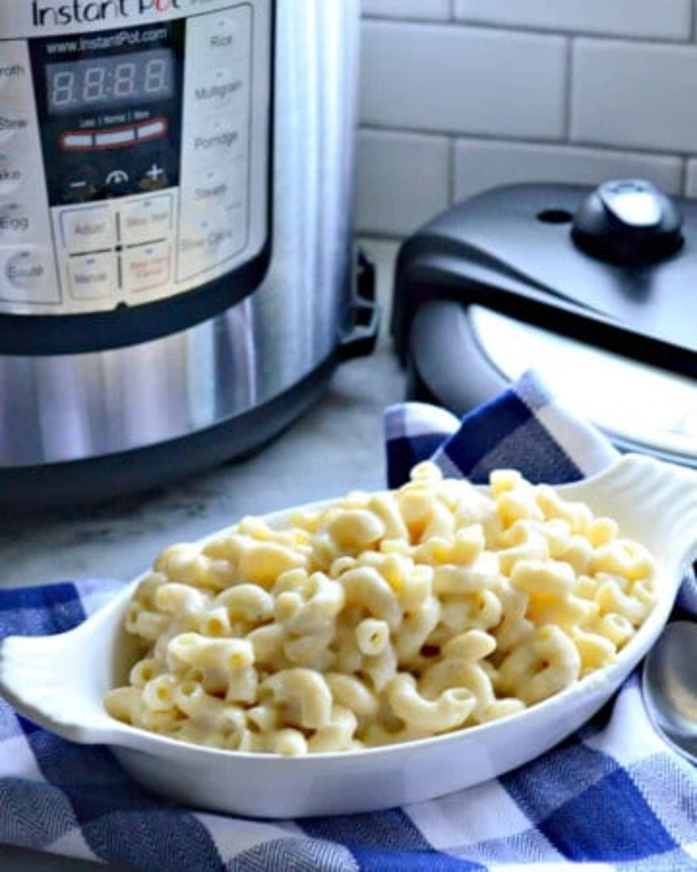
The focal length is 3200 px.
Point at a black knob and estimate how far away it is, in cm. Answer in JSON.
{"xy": [628, 223], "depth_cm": 148.2}
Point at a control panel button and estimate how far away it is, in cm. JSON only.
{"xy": [88, 229], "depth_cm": 132.2}
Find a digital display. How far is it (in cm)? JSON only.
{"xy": [111, 80], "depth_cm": 129.5}
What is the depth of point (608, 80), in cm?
161.9
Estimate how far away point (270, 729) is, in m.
1.17
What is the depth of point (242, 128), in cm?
134.3
